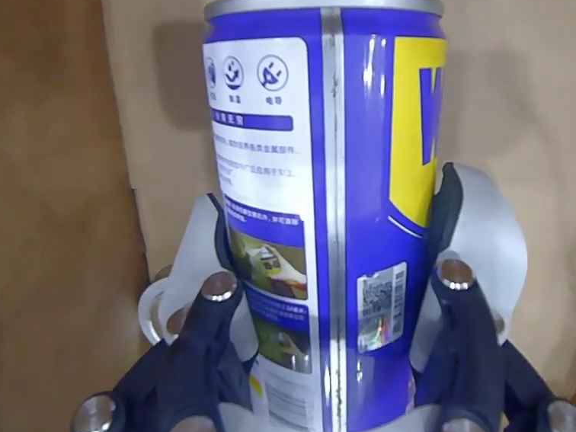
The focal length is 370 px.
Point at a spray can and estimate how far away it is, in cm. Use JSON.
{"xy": [324, 53], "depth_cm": 7.1}
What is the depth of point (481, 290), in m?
0.086
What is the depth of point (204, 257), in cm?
9.7
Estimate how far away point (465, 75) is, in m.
0.133
